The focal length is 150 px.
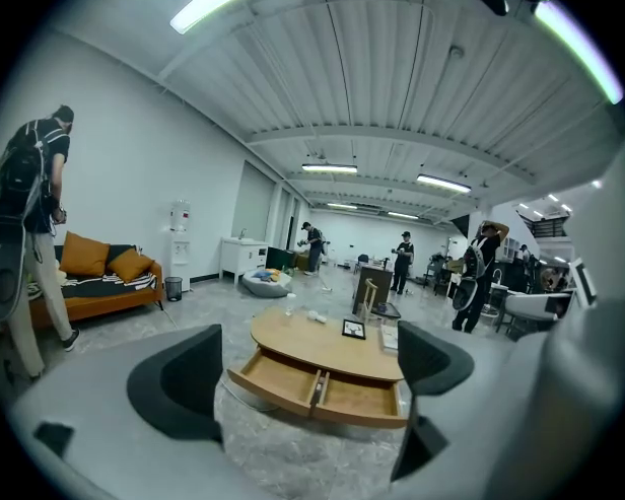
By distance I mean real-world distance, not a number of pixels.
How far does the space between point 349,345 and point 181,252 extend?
2212 mm

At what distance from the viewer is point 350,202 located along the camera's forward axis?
4.944 metres

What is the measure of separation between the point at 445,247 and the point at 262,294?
6.221m

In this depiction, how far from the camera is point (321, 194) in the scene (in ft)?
16.566

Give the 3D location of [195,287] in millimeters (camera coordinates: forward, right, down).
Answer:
(2022, -1834, 585)

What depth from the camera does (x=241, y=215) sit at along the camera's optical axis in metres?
3.306

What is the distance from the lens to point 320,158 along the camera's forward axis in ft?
8.234

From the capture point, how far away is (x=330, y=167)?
2866 mm

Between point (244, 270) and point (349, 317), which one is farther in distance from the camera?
point (244, 270)

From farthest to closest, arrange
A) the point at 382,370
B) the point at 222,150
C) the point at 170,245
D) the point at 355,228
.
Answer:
the point at 355,228 > the point at 222,150 > the point at 170,245 > the point at 382,370

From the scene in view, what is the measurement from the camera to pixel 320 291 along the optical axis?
304.9 centimetres

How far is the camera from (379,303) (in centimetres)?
150.1

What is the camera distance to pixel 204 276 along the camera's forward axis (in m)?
2.372

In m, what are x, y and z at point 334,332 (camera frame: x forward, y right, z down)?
(0.897, 0.138, 0.523)

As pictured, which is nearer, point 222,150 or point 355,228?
point 222,150

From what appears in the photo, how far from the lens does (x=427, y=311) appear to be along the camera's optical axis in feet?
8.232

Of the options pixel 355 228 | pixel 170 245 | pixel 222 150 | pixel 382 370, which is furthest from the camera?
pixel 355 228

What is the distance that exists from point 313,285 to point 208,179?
292.8 cm

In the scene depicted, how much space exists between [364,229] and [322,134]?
363.6 centimetres

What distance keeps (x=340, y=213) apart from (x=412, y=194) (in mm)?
2437

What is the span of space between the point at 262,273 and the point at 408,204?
197.06 inches

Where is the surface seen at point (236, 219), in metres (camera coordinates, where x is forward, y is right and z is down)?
(3.185, -1.682, -0.682)

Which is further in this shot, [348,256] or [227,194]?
[348,256]
